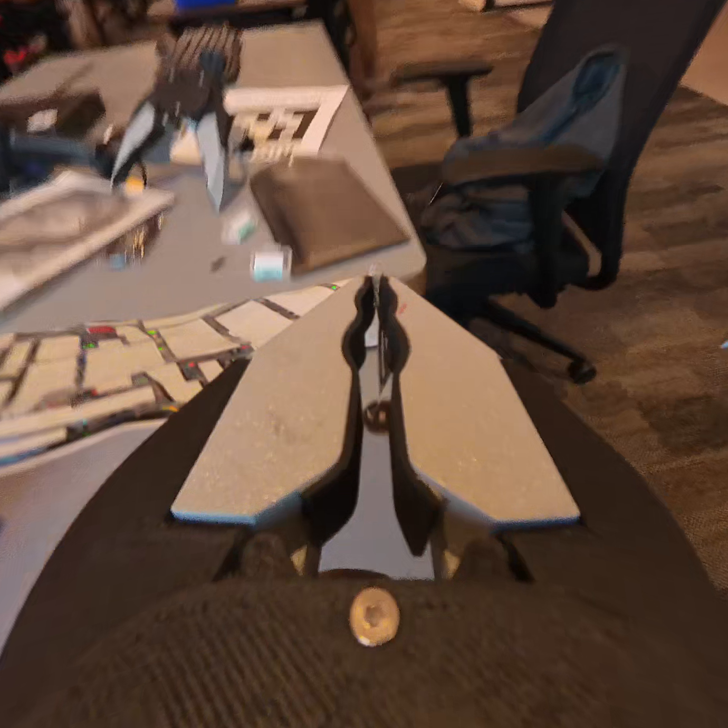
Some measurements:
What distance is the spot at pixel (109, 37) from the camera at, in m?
4.349m

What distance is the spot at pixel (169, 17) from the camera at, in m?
1.777m

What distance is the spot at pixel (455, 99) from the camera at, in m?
0.978m

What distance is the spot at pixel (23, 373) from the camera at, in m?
0.316m

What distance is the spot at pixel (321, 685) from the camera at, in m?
0.049m

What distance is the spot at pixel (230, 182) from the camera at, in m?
0.485m

